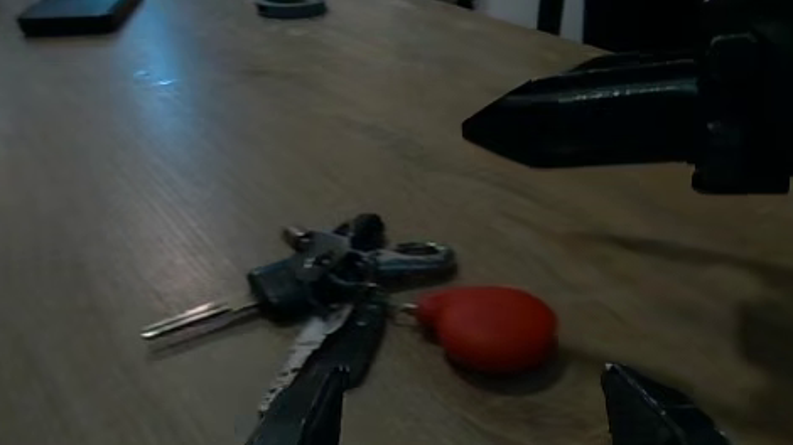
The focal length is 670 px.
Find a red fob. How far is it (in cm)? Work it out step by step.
Pixel: (496, 331)
Opposite edges: (432, 330), (555, 330)
Size in the image = 555 − 432 = 123 px
Physical size ≈ 4.3 cm
Depth = focal length × physical size / size in the image = 670 × 4.3 / 123 = 23.4 cm
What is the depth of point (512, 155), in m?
0.223
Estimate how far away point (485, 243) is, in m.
0.302
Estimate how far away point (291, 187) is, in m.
0.344
